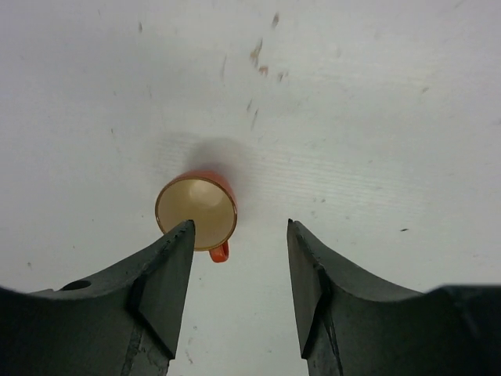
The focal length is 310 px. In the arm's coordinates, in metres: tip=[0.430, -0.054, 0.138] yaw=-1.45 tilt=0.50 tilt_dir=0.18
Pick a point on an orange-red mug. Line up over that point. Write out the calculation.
Orange-red mug: at (197, 211)
Spot straight below the gripper: (249, 167)
Gap right in the picture ≈ -0.046 m
Gap up in the picture ≈ -0.039 m
Picture right, in the arm's axes = (cos(yaw), sin(yaw)) = (cos(-1.45), sin(-1.45)) = (0.121, -0.993)
Picture up, in the arm's axes = (-sin(yaw), cos(yaw)) = (0.993, 0.121)
Move = gap right * picture right + gap up * picture up = -0.046 * (0.121, -0.993) + (-0.039) * (0.993, 0.121) = (-0.044, 0.041) m
New position = tip + move = (0.430, -0.054) + (-0.044, 0.041) = (0.386, -0.013) m
Length of the move = sqrt((-0.044)^2 + 0.041^2) = 0.060 m
Lined up before the move (within 0.02 m)? 0.060 >= 0.02, so no
